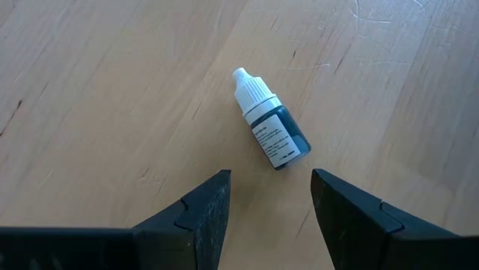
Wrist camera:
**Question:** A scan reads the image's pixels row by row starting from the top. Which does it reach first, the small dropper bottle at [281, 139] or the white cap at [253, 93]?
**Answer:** the white cap

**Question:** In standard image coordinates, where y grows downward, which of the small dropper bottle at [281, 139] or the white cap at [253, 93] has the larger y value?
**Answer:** the small dropper bottle

